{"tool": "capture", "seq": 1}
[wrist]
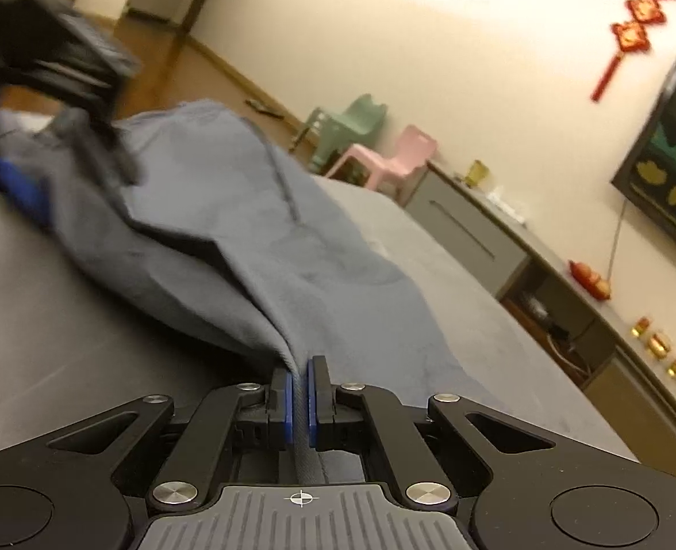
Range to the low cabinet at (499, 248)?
1.64 meters
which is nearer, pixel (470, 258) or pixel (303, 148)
pixel (470, 258)
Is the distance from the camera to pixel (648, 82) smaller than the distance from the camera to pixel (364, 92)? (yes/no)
yes
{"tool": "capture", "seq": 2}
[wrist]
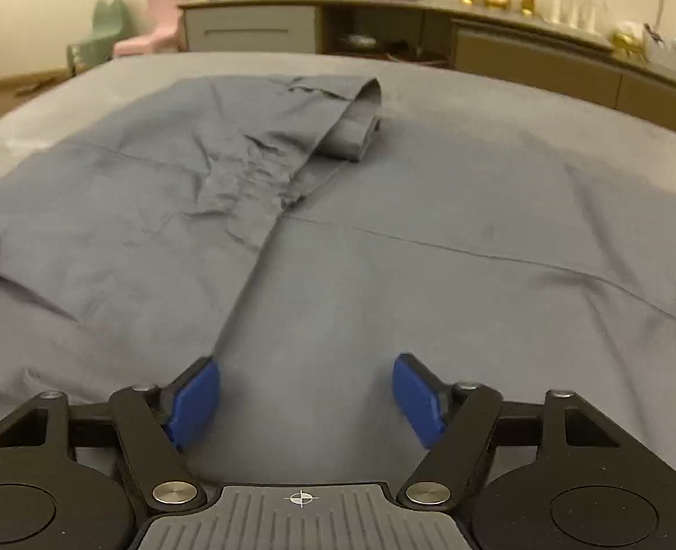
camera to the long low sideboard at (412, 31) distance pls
1.47 meters
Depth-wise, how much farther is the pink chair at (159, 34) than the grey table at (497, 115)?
1.30 meters
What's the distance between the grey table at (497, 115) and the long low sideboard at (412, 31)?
1.35 meters
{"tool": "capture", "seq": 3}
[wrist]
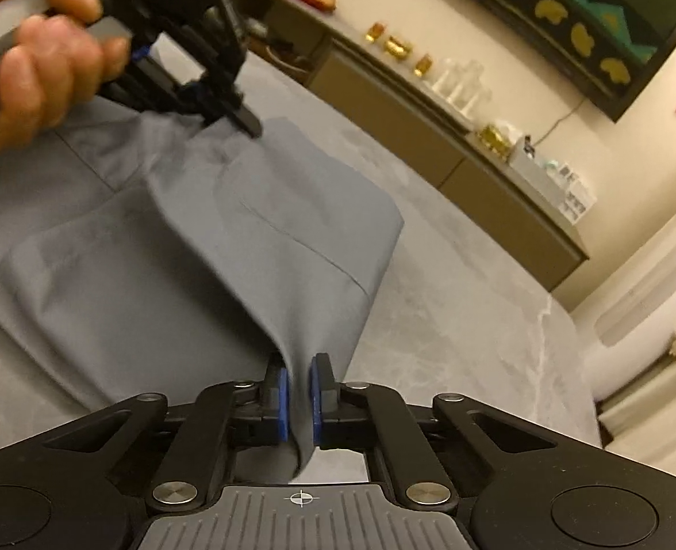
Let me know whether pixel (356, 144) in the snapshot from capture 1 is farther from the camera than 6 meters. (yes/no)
no
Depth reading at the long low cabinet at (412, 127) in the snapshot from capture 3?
1.38 meters
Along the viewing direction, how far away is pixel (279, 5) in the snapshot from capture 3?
1.51 meters
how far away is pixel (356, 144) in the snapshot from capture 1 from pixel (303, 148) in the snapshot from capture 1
0.36 meters
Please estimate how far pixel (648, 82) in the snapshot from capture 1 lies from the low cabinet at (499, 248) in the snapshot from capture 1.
1.10 meters
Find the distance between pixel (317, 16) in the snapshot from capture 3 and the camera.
1.41 meters
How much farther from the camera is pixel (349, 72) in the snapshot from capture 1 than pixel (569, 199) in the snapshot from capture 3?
1.11 meters
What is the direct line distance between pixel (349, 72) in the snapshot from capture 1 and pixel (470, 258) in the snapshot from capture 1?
1.68 meters
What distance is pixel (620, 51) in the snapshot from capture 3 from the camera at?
1.17 meters
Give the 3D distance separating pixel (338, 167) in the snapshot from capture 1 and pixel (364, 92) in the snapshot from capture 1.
0.73 meters
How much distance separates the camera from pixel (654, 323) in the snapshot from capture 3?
1.31 meters
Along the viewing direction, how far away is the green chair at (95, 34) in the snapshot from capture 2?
1.90 meters
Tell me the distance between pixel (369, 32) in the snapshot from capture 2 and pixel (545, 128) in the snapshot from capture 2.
1.42 meters
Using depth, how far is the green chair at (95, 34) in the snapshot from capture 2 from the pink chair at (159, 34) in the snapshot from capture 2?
0.62 meters
